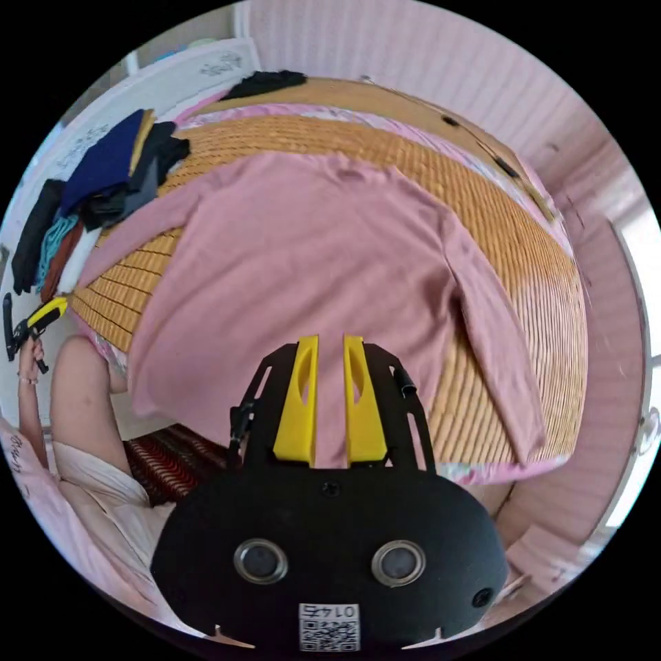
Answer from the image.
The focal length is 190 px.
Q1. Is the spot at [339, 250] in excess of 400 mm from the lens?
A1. No.

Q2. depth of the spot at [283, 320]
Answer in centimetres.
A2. 25.7

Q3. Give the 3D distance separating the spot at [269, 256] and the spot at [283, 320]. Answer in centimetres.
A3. 10.6

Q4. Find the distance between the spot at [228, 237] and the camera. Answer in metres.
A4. 0.274

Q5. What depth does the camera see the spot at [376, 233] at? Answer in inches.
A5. 11.7

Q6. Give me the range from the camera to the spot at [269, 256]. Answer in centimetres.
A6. 27.3

